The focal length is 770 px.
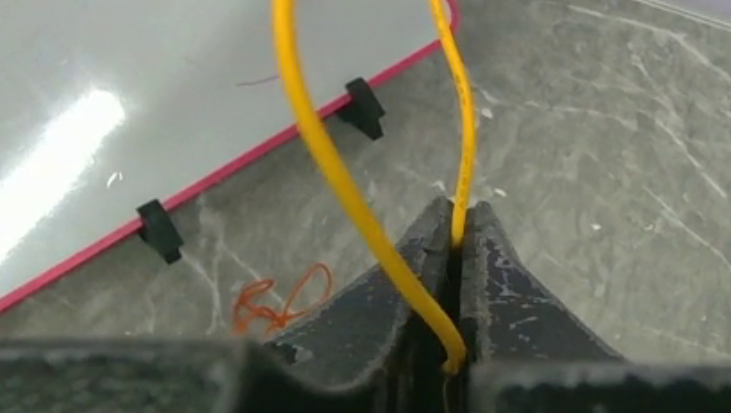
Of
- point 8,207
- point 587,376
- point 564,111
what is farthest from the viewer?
point 564,111

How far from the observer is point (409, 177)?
1.710 ft

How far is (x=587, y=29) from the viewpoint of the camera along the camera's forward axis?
614mm

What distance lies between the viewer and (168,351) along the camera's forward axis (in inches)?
1.48

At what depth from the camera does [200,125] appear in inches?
19.27

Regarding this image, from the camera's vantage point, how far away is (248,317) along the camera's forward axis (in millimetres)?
462

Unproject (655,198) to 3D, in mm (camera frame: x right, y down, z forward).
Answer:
(196, -5, 501)

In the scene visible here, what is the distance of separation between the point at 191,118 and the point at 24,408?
18.31 inches

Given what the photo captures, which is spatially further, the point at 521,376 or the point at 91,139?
the point at 91,139

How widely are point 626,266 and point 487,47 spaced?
0.224m

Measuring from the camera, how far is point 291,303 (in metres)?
0.466

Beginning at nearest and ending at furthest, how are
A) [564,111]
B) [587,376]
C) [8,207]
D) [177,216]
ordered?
[587,376], [8,207], [177,216], [564,111]

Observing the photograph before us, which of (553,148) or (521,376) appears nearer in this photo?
(521,376)

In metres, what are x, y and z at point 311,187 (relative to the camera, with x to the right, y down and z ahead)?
(-0.033, -0.013, 0.519)

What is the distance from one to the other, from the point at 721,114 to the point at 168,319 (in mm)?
407

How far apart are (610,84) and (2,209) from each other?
1.349ft

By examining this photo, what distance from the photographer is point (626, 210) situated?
0.495m

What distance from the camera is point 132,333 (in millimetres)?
460

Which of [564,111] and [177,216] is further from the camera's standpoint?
[564,111]

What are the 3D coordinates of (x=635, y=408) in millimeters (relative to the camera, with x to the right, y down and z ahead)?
(11, 9, 32)

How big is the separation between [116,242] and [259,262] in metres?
0.081

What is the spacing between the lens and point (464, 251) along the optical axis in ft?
0.383

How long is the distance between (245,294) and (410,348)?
1.292 feet
